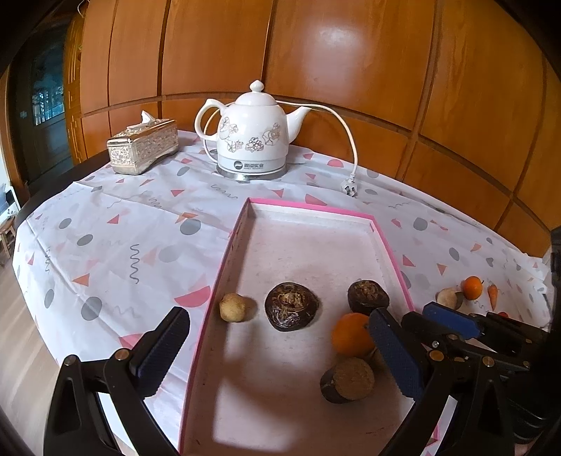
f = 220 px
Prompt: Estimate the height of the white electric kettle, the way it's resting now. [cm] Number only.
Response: 15.4

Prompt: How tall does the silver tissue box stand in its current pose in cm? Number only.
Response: 9.8

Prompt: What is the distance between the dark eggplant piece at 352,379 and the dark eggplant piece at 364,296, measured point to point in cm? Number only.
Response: 8.5

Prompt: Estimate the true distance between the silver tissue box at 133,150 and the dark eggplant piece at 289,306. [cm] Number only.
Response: 45.5

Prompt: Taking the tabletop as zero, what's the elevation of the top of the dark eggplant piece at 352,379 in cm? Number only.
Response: 2.9

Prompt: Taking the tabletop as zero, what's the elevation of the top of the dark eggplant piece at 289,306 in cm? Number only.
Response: 3.0

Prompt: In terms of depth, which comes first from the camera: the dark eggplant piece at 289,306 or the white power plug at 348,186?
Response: dark eggplant piece

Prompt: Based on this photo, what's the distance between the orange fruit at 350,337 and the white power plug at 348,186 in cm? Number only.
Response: 31.1

